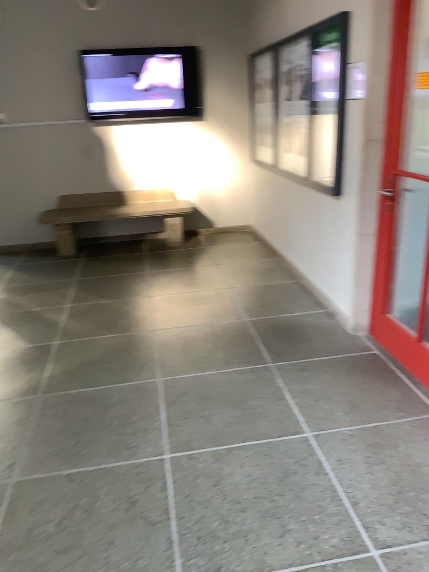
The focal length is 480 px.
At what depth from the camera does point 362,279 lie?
3.09 meters

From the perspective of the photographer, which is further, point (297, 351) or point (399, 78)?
point (297, 351)

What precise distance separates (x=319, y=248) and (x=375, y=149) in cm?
113

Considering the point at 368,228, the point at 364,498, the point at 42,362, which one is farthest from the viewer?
the point at 42,362

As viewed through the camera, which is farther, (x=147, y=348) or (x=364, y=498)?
(x=147, y=348)

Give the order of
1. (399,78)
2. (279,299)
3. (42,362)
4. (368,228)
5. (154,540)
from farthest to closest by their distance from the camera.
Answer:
(279,299) → (42,362) → (368,228) → (399,78) → (154,540)

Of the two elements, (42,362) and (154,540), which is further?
(42,362)

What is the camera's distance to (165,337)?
11.0ft

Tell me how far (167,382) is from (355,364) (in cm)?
114

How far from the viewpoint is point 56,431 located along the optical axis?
243cm

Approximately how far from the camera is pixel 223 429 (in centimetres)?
238

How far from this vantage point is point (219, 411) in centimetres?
252

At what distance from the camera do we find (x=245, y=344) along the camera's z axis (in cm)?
320

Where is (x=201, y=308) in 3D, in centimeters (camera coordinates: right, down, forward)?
(-11, 19, 380)

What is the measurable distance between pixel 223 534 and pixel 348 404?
1.03 m

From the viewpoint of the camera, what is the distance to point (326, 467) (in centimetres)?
210

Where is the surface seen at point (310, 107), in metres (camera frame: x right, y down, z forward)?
(0.71, -1.32, 3.56)

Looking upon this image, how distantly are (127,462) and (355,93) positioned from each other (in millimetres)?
2392

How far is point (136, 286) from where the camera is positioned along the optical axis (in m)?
4.34

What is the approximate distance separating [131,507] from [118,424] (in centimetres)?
57

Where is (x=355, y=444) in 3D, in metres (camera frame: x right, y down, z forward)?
(0.65, 0.75, 2.22)

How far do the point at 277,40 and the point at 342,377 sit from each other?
308 cm

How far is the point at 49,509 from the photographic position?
1.95m
